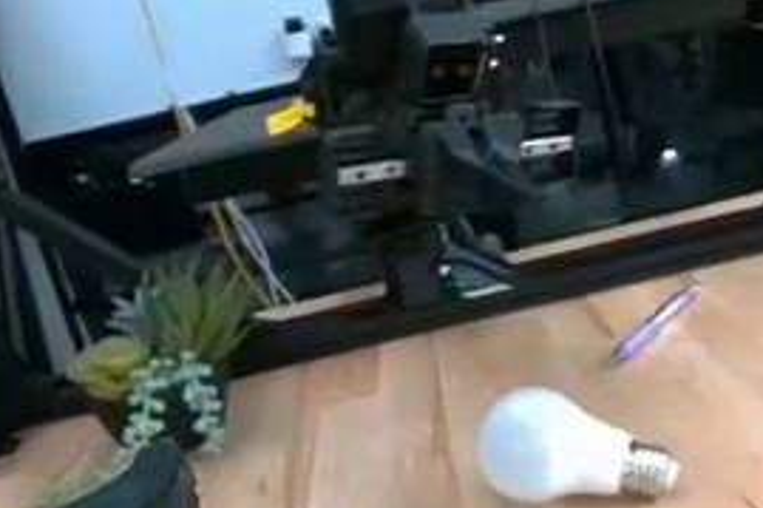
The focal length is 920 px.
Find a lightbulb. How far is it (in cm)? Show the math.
Pixel: (557, 455)
Opposite edges: (480, 446), (656, 446)
Apparent span = 656 - 480 = 176 px
Real span ≈ 9.0 cm
Depth = focal length × real span / apparent span = 920 × 9.0 / 176 = 47.0 cm
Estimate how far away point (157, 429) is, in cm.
61.1
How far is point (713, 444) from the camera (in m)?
0.498
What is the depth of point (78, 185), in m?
3.080
